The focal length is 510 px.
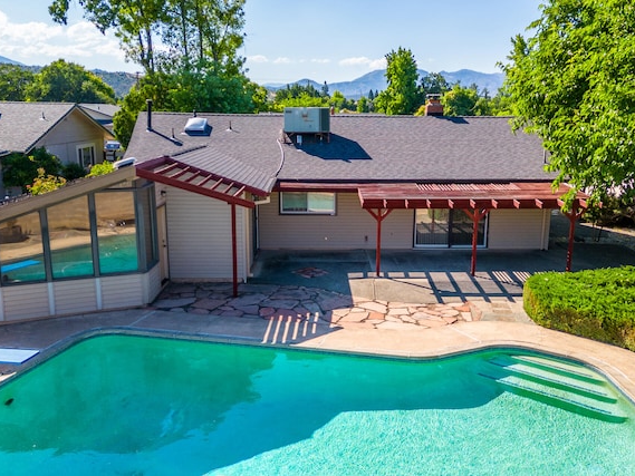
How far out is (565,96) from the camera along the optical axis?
12813 millimetres

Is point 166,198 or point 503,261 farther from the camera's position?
point 503,261

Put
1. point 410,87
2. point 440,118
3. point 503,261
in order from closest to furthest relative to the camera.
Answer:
1. point 503,261
2. point 440,118
3. point 410,87

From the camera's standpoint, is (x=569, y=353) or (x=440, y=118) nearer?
(x=569, y=353)

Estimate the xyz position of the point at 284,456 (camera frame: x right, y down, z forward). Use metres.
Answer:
(-0.52, 3.40, 7.98)

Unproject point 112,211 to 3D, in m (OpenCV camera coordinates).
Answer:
(-4.80, -0.63, 12.14)

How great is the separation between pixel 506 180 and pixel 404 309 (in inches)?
285

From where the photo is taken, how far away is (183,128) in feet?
67.1

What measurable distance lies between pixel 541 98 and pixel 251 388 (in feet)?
34.0

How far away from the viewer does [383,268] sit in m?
16.4

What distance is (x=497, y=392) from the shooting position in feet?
31.7

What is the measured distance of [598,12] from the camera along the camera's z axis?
473 inches

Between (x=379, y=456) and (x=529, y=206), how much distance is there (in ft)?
33.4

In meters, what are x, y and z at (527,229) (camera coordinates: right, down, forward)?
(7.58, -0.32, 18.27)

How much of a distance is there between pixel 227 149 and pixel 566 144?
11898 millimetres

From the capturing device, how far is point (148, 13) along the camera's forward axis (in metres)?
38.4

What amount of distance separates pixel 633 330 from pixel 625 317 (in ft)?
1.00

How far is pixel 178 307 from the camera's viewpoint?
514 inches

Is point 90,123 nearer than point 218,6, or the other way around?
point 90,123

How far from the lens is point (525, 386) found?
985 centimetres

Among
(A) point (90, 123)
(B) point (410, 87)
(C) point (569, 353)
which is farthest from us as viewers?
(B) point (410, 87)

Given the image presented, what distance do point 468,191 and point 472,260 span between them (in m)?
2.26

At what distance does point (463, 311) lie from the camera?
12958 mm
